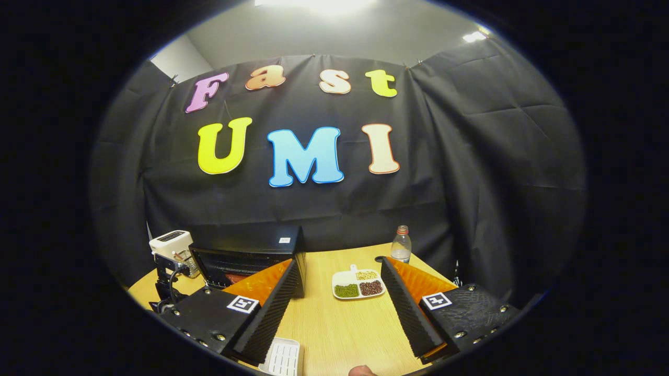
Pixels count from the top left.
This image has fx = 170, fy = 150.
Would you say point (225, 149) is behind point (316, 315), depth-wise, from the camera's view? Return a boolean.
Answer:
True
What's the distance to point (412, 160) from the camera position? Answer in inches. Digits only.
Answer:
30.7
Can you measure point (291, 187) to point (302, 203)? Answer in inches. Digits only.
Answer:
3.7
